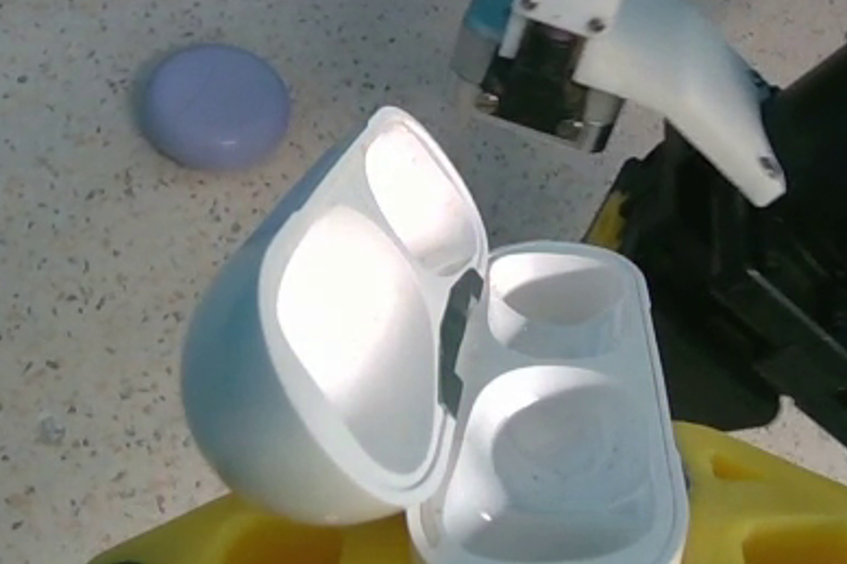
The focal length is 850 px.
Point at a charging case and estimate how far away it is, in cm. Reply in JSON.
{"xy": [556, 484], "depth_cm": 6.9}
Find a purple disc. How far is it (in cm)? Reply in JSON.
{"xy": [214, 105], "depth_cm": 29.0}
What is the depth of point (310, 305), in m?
0.062
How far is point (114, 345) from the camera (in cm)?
25.4
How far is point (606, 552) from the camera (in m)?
0.062
